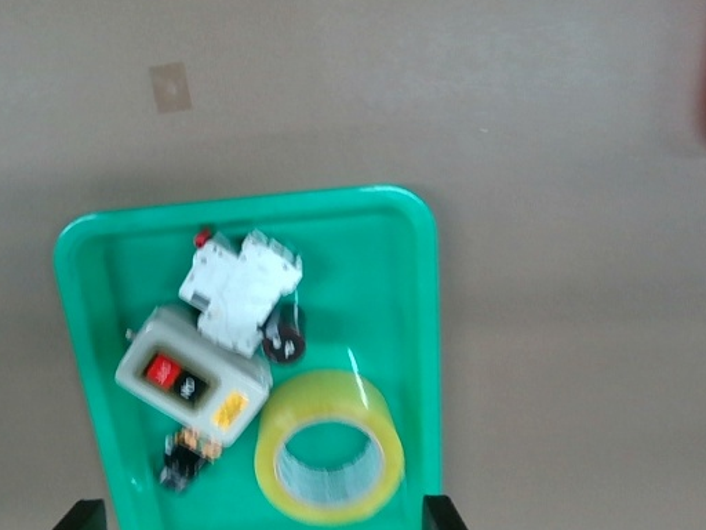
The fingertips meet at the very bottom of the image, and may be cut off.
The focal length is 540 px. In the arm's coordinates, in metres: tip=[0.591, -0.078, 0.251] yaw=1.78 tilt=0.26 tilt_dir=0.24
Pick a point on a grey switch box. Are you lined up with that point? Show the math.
Grey switch box: at (193, 377)
Going straight down, the gripper lands at: (282, 291)
Offset right in the picture ≈ -0.062 m
Offset up in the picture ≈ -0.054 m
Picture right, in the arm's axes = (cos(yaw), sin(yaw)) = (cos(1.78), sin(1.78)) = (-0.208, 0.978)
Picture up, in the arm's axes = (-sin(yaw), cos(yaw)) = (-0.978, -0.208)
Move = offset right * picture right + offset up * picture up = -0.062 * (-0.208, 0.978) + (-0.054) * (-0.978, -0.208) = (0.066, -0.049) m
New position = tip + move = (0.591, -0.078) + (0.066, -0.049) = (0.657, -0.127) m
Distance to move = sqrt(0.066^2 + (-0.049)^2) = 0.082 m
Lined up (within 0.02 m)? 0.082 >= 0.02, so no
